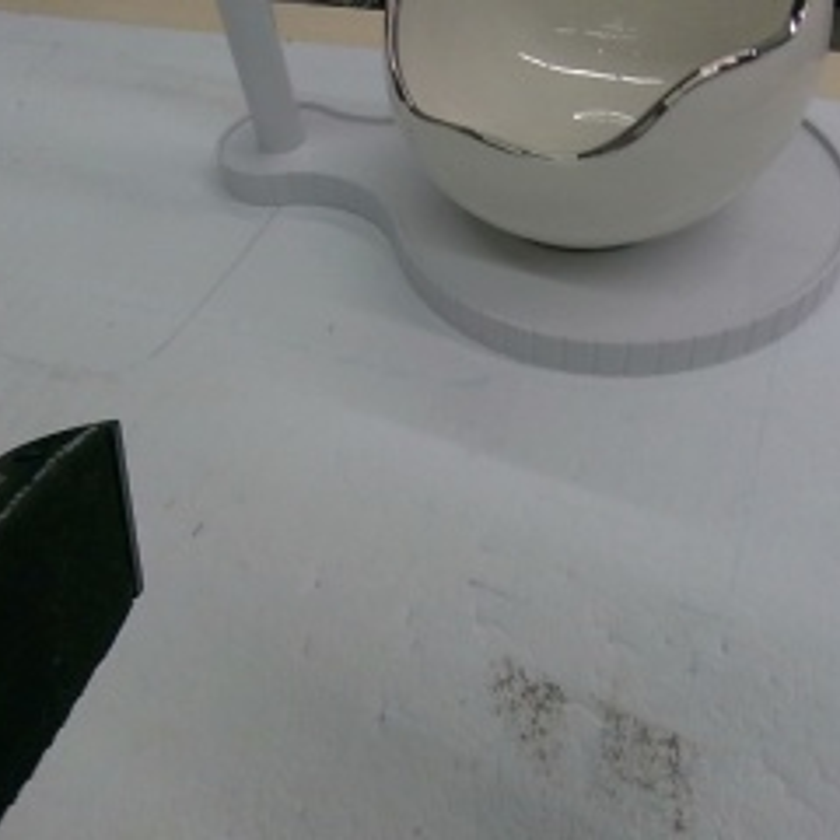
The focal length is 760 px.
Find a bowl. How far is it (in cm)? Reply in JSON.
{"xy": [596, 113], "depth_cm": 28.5}
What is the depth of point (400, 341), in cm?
26.9
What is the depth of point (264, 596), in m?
0.215
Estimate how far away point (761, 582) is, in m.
0.203
